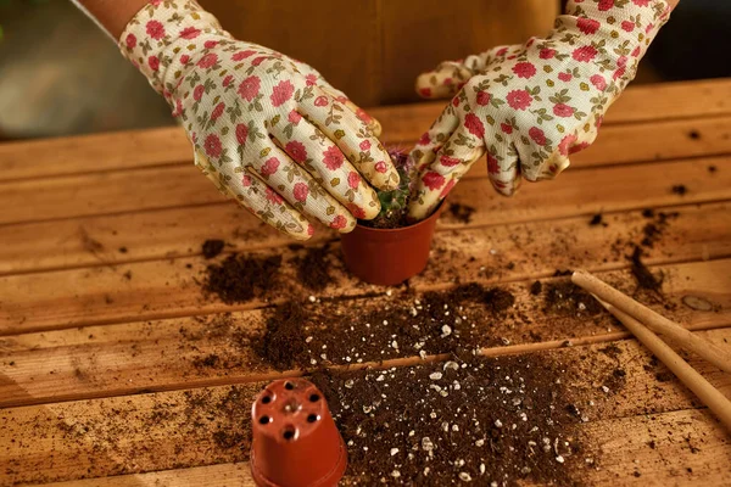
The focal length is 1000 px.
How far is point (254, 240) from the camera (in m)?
0.704
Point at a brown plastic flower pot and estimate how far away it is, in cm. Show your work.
Position in the image: (389, 251)
Opposite edges: (345, 262), (430, 241)
Span in pixels = √((430 - 345)² + (262 - 241)²) = 88 px
Actual span ≈ 5.7 cm
Distance = focal length · actual span / span in pixels = 1000 · 5.7 / 88 = 64.8 cm
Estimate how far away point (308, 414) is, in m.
0.540
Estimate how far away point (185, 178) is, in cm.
74.4
